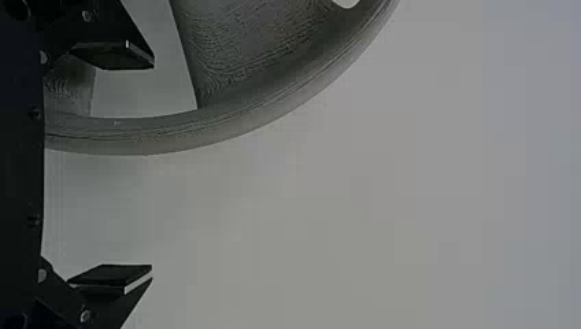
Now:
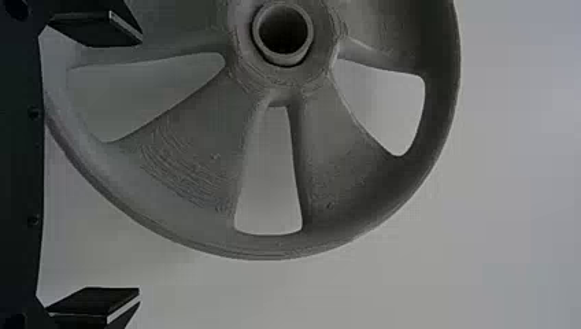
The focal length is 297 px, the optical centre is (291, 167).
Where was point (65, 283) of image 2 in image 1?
out of view
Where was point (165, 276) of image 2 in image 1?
[73, 207]
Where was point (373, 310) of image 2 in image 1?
[341, 250]
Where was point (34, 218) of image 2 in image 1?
on the gripper
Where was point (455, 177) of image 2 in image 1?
[460, 68]
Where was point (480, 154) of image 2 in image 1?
[500, 32]
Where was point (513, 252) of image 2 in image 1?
[547, 174]
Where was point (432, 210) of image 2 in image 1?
[425, 116]
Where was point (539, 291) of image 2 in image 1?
out of view
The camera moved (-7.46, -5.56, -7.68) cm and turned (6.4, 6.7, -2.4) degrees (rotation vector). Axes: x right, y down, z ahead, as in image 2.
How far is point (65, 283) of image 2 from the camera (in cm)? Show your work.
In image 1: out of view, so can't triangulate
Depth ≈ 26.3 cm
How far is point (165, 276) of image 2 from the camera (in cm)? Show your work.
In image 1: (73, 207)
Lens distortion: small
Corrected for the turn = (73, 207) rotated by (-6.4, -6.7, 2.4) degrees = (6, 236)
Parallax in x = 6 − 165 = -159 px
Pixels from centre = 6 − 291 = -285 px
Depth = (focal length × move right − pixels from centre × move ahead) / parallax = (297 × (-7.46) − (-285) × (-7.68)) / (-159) = (-2215.62 − 2188.8) / (-159) = -4404.42 / (-159) = 27.7 cm
